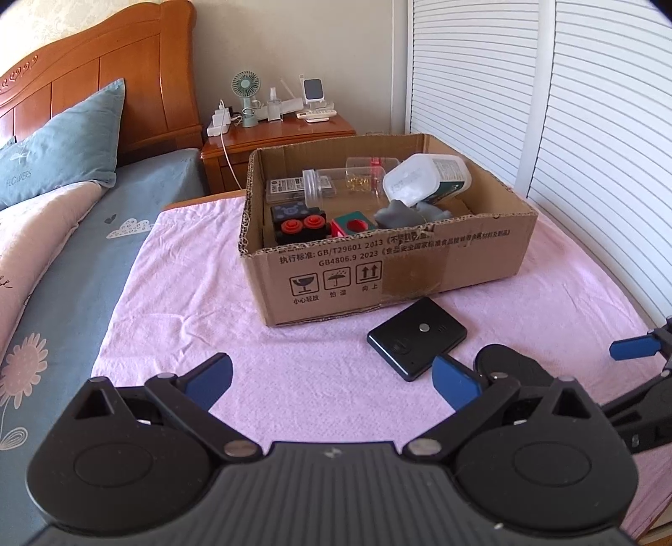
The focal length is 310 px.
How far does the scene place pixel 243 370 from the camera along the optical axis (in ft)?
0.74

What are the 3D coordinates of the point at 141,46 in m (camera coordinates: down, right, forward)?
(-0.830, -0.674, 0.708)

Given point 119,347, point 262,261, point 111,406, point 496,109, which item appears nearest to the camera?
point 111,406

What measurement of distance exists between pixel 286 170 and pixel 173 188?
455 mm

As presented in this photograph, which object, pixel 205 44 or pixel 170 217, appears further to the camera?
pixel 205 44

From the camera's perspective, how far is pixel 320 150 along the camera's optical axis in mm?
402

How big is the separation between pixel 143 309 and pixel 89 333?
192 mm

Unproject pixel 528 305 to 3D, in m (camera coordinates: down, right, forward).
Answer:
(0.022, 0.187, 0.255)

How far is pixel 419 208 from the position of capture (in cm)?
28.9

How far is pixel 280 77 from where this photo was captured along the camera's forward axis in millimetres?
1034

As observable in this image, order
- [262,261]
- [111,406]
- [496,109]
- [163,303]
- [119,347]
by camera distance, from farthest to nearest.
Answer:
[496,109] → [163,303] → [119,347] → [262,261] → [111,406]

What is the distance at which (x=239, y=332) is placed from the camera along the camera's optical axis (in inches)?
9.96

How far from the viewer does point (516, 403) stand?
0.08 meters

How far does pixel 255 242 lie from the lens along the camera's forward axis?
256mm

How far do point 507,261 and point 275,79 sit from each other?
45.96 inches

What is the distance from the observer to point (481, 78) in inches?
26.58

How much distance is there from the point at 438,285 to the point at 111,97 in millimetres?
1152

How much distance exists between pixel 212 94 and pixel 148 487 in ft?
4.26

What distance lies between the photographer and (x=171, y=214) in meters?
0.41

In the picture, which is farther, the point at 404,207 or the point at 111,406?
the point at 404,207

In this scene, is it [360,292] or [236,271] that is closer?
[360,292]

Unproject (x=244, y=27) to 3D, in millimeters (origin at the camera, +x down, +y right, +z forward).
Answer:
(-970, -333, 862)

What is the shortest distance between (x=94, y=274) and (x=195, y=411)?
0.56 meters
